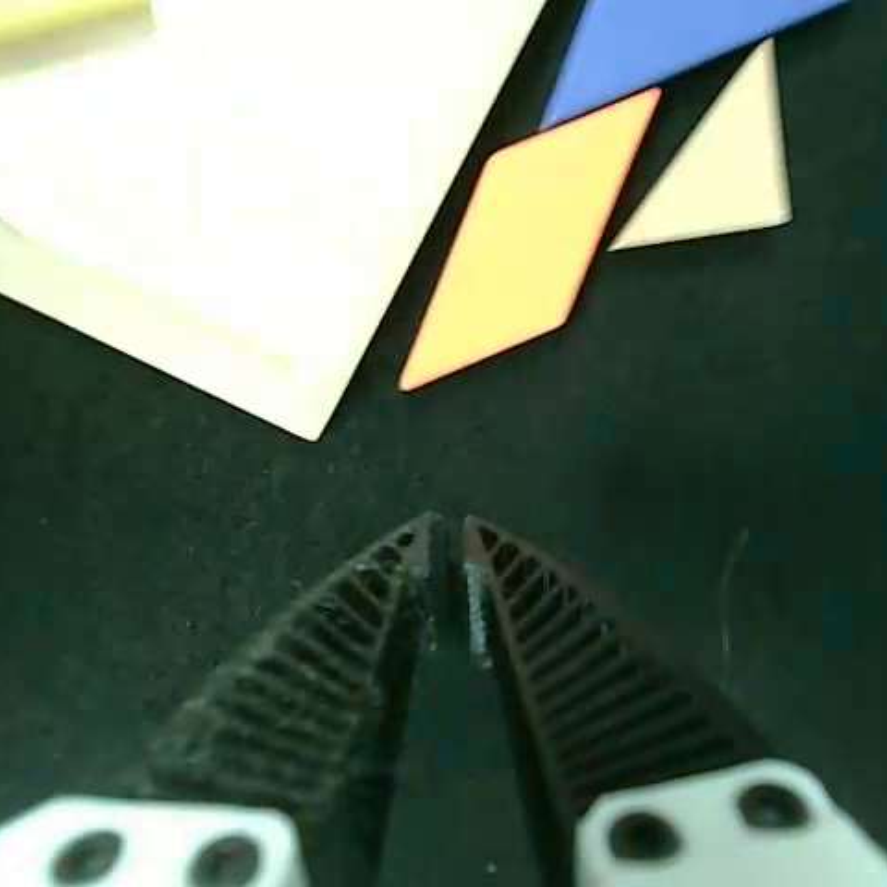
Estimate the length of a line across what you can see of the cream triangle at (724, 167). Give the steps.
Physical size ≈ 2.7 cm
Endpoints: (687, 141), (792, 216)
Apparent size = √((792 - 687)² + (216 - 141)²) = 129 px
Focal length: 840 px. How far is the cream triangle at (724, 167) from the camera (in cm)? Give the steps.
Distance from the camera = focal length · physical size / apparent size = 840 · 2.7 / 129 = 17.6 cm
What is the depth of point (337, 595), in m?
0.110
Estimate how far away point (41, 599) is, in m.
0.172
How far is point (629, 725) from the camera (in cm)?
9.0
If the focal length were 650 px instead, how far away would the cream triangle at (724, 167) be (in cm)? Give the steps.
Distance from the camera = focal length · physical size / apparent size = 650 · 2.7 / 129 = 13.6 cm
